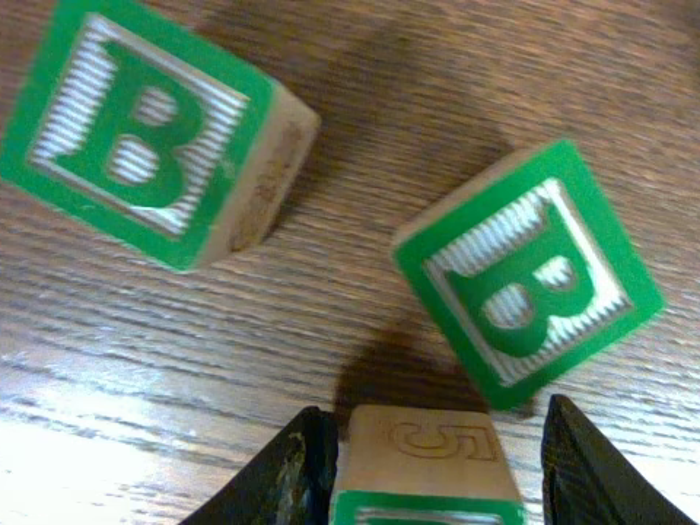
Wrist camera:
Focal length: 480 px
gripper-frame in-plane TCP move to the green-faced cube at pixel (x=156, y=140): 3.5 cm left, 5.9 cm up
